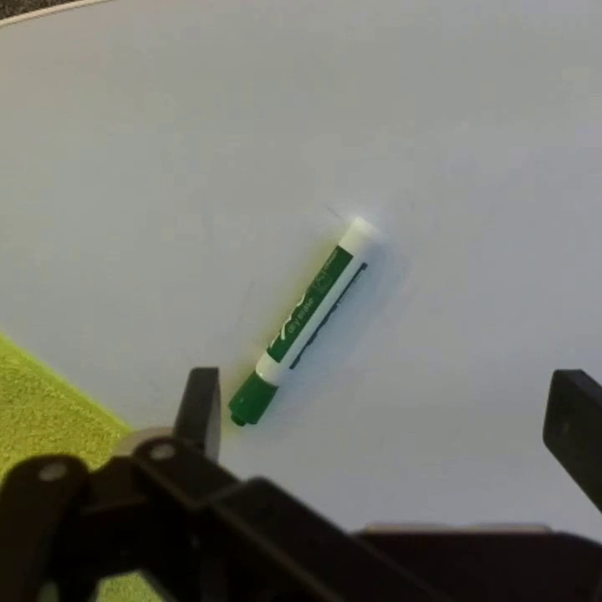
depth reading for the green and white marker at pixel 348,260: 303 millimetres
